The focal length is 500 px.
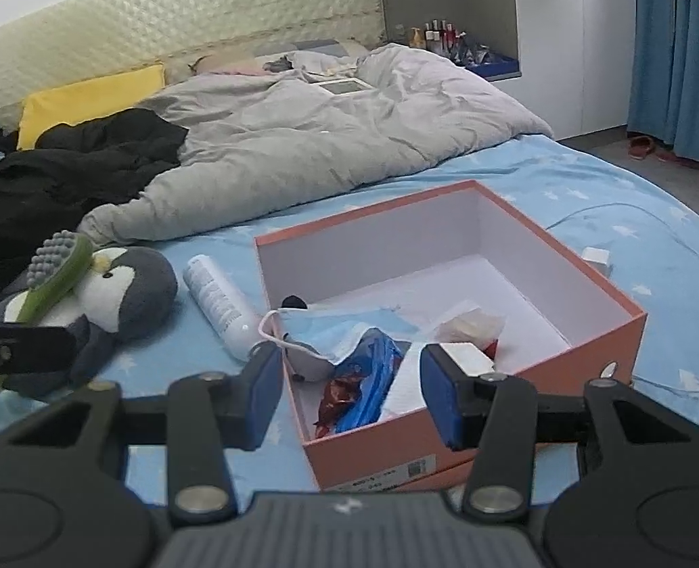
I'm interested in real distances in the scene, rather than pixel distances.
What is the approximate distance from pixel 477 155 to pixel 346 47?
3.495ft

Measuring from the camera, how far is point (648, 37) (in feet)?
6.11

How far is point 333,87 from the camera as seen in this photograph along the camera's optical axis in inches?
51.69

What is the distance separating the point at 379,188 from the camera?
90.5 centimetres

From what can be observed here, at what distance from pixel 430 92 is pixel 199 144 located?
1.928 ft

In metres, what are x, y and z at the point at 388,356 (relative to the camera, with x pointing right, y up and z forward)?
(0.037, -0.071, 0.488)

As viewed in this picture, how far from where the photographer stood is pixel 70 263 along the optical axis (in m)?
0.58

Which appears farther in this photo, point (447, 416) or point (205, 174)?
point (205, 174)

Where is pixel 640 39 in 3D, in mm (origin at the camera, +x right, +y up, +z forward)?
(1397, 1130, 1893)

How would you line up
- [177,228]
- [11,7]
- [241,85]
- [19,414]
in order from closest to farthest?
1. [19,414]
2. [177,228]
3. [241,85]
4. [11,7]

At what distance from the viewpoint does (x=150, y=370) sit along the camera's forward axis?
1.985 ft

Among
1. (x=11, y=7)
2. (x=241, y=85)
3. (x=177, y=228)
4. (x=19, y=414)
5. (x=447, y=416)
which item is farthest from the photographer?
(x=11, y=7)

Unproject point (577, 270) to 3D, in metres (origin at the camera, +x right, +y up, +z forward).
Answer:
(0.231, 0.010, 0.473)

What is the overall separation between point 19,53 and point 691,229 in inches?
91.89

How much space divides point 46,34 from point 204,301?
177.5 cm

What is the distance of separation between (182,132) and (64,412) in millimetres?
1135

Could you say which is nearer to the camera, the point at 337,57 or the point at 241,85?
the point at 241,85

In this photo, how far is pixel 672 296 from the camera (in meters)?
0.56

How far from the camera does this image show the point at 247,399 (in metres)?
0.10

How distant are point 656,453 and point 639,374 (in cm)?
49.3

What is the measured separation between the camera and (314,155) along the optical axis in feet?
2.89

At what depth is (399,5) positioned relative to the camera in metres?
1.98

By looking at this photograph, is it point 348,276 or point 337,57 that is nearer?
point 348,276
